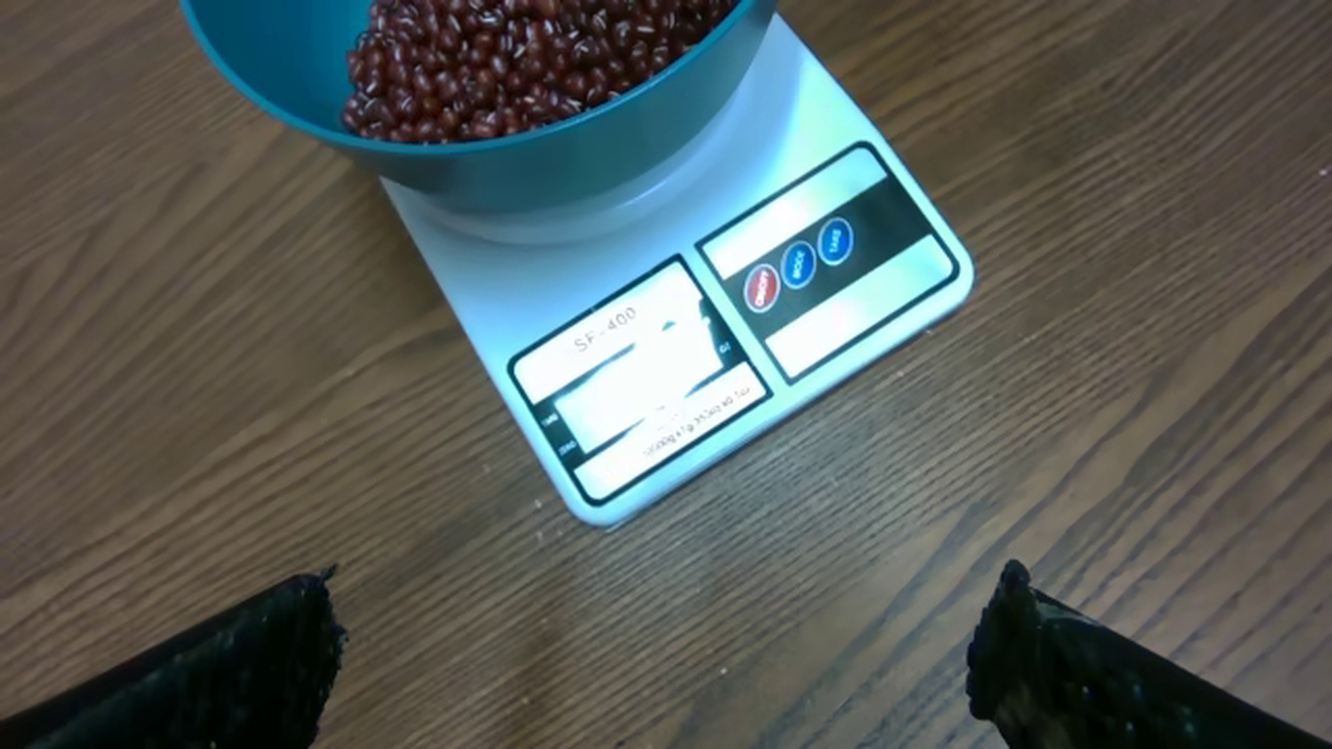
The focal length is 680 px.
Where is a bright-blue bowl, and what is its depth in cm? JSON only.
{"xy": [275, 42], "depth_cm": 18.9}
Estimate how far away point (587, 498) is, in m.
0.209
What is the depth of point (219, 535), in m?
0.236
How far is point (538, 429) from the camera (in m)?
0.214
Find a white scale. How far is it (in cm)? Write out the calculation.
Pixel: (673, 304)
Edge pixels: (484, 365), (874, 125)
Size in pixels = sqrt((874 - 484)**2 + (365 - 125)**2) = 458 px
True size ~ 15.1 cm
Depth = focal length * true size / size in pixels = 680 * 15.1 / 458 = 22.4 cm
